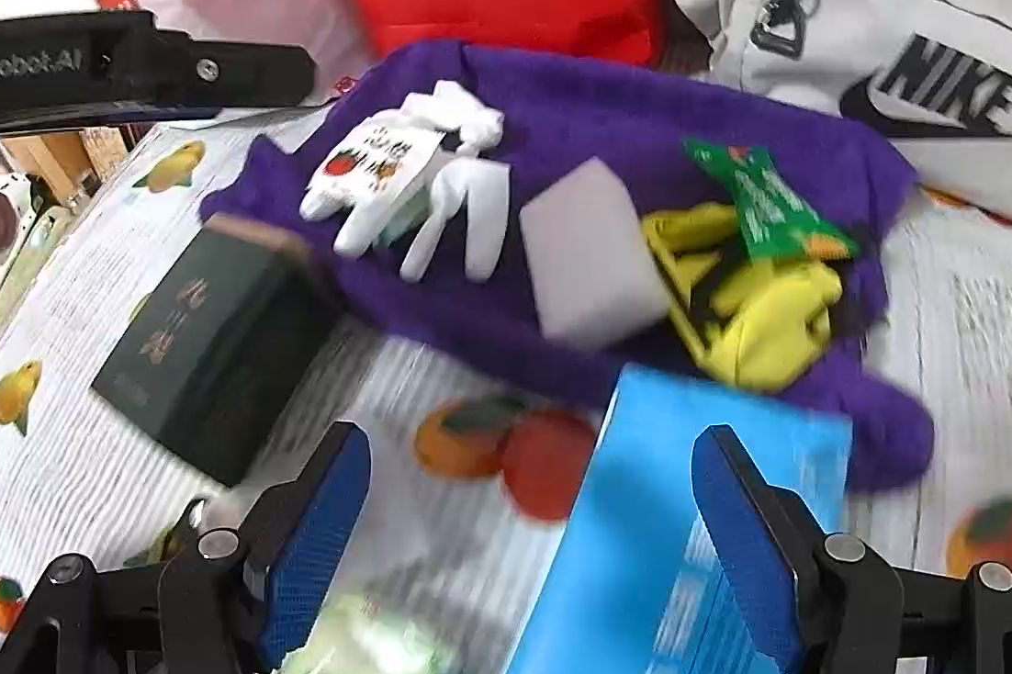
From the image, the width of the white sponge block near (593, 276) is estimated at 53 mm.
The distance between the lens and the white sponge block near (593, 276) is 236 mm.
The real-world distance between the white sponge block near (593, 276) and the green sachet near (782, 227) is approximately 91 mm.
